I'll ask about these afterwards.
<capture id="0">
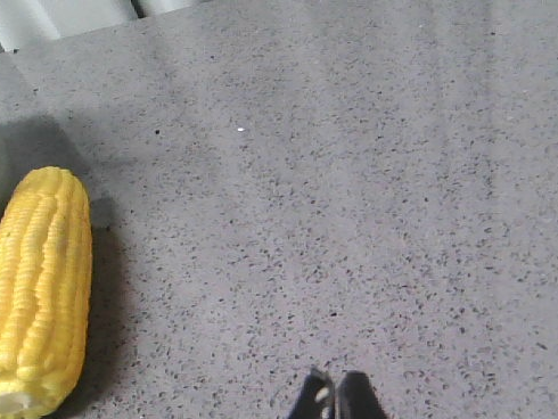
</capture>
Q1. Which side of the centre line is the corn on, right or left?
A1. left

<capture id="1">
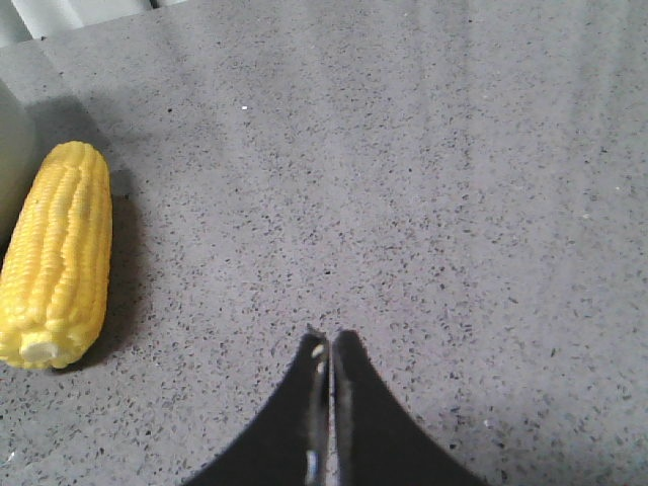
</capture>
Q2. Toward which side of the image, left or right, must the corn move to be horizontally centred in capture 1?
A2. right

